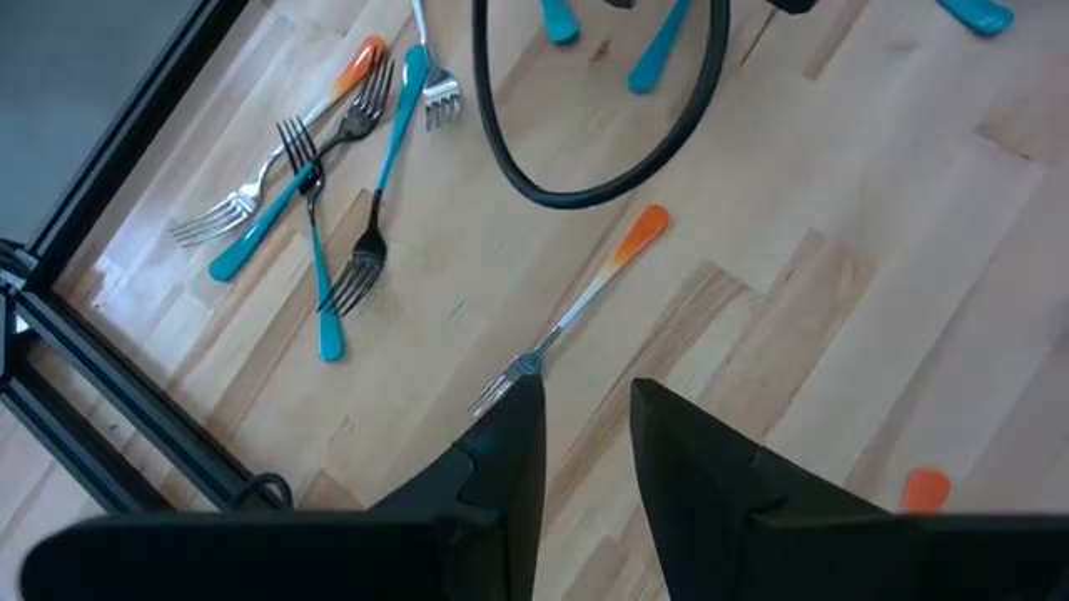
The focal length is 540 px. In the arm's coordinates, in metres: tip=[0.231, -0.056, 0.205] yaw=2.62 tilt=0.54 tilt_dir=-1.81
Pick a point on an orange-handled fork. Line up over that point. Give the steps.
Orange-handled fork: at (575, 309)
Spot straight below the gripper: (618, 399)
Error right in the picture: about -0.025 m
Error up in the picture: about 0.056 m
Picture right, in the arm's axes = (cos(yaw), sin(yaw)) = (cos(2.62), sin(2.62)) = (-0.867, 0.498)
Picture up, in the arm's axes = (-sin(yaw), cos(yaw)) = (-0.498, -0.867)
Move = error right * picture right + error up * picture up = -0.025 * (-0.867, 0.498) + 0.056 * (-0.498, -0.867) = (-0.006, -0.061) m
Target = tip + move = (0.231, -0.056) + (-0.006, -0.061) = (0.225, -0.117) m
Length of the move = sqrt((-0.006)^2 + (-0.061)^2) = 0.061 m
Lined up before the move (within 0.02 m)? 0.061 >= 0.02, so no
